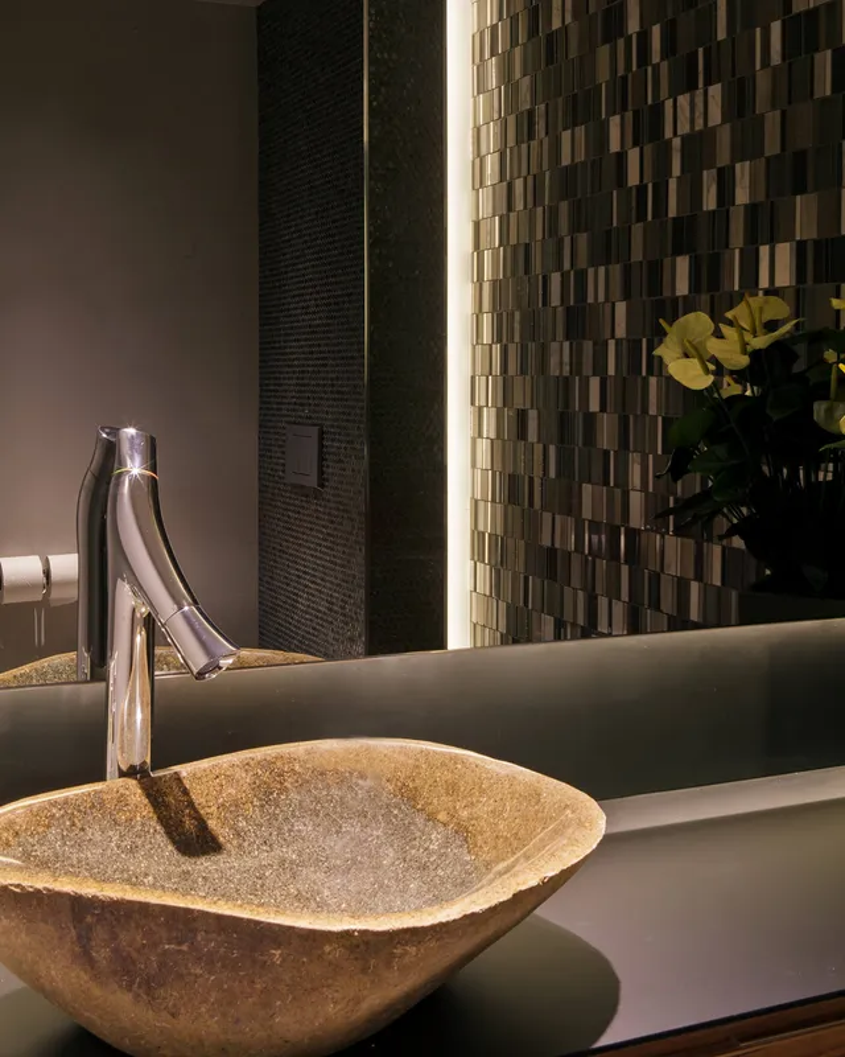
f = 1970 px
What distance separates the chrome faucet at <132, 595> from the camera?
About 155.1 cm.

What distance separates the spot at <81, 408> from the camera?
About 169.8 cm.

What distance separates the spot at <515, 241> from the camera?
About 187.4 cm.

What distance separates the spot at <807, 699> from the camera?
About 203.7 cm.

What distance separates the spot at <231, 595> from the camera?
About 177.1 cm.

